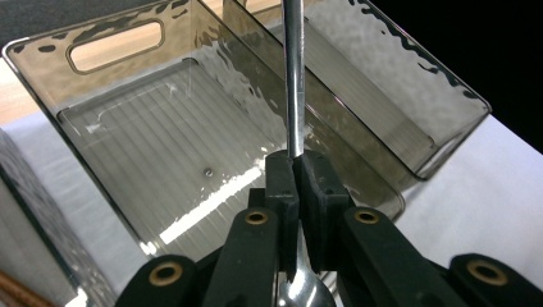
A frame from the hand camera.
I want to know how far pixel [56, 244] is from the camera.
About 14.3 cm
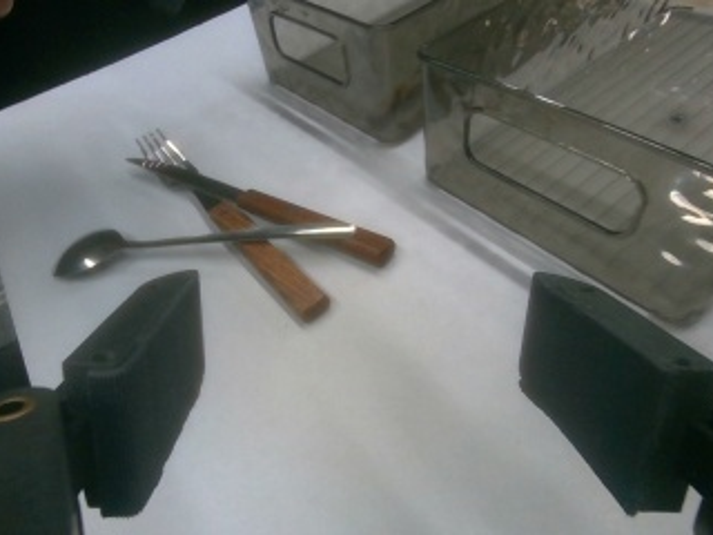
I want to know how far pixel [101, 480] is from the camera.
About 6.7 cm
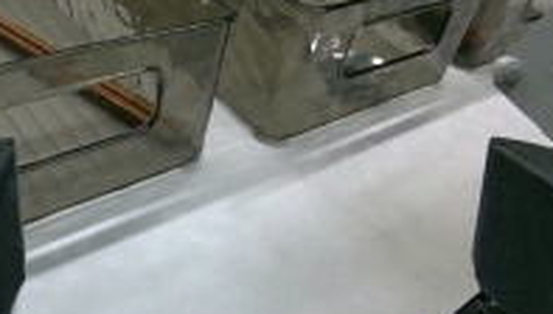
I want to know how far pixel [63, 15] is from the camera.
About 34.8 cm
